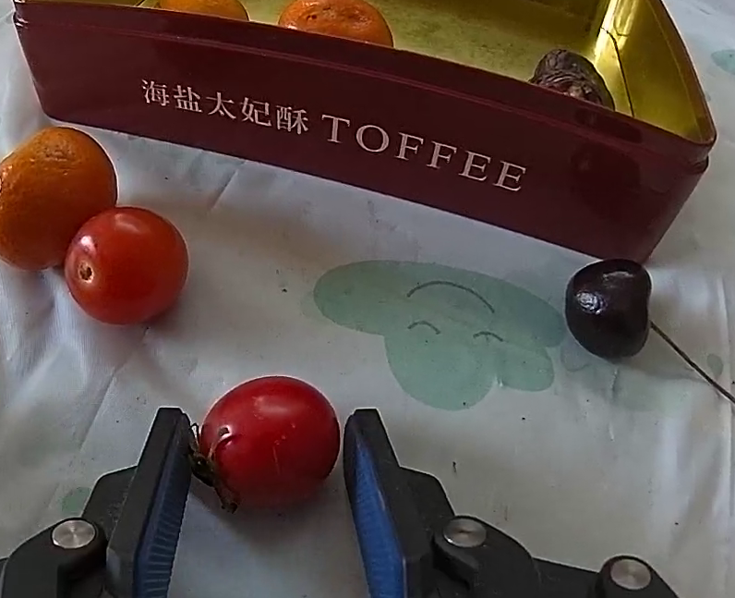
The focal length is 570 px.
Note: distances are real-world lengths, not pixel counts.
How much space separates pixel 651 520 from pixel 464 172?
0.363ft

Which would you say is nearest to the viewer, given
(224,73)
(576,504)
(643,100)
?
(576,504)

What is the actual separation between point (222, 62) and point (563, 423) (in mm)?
138

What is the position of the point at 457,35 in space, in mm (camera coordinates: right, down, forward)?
(46, -121, 244)

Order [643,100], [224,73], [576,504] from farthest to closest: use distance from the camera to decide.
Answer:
[643,100], [224,73], [576,504]

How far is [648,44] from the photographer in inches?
8.26

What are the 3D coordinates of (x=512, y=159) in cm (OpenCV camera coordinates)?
(4.2, -3.9, 15.5)

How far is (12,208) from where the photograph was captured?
0.406 ft

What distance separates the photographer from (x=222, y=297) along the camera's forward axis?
14.9 centimetres

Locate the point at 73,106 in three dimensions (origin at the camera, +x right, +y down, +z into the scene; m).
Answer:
(-0.105, -0.071, 0.178)

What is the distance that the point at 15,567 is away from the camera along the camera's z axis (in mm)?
61

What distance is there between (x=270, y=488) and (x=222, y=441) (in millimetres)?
13

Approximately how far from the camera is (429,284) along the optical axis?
0.16m

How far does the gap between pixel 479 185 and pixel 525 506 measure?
9.2 cm

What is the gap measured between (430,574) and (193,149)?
156 mm

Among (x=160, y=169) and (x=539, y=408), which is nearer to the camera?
(x=539, y=408)

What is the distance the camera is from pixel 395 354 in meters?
0.15

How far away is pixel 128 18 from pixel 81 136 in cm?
4.1

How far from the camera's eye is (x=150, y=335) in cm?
14.0

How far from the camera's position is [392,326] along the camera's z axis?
0.495 feet

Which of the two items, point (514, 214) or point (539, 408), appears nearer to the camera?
point (539, 408)

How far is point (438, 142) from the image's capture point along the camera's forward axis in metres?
0.16

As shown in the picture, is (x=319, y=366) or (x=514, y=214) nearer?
(x=319, y=366)
